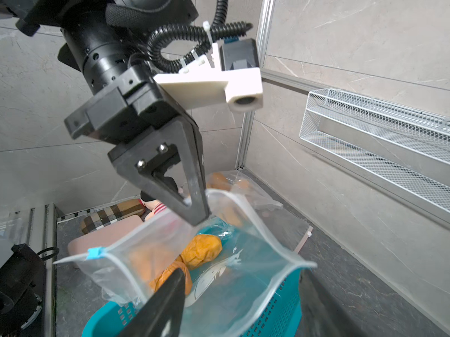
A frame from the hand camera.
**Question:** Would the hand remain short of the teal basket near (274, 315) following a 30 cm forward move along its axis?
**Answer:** No.

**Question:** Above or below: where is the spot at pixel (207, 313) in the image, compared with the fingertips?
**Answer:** Below.

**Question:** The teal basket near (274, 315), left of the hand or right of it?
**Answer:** Right.

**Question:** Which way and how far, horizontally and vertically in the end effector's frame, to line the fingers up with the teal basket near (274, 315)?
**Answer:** 6.4 cm to the right, then 37.2 cm down.

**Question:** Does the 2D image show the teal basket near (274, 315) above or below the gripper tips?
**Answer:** Below.

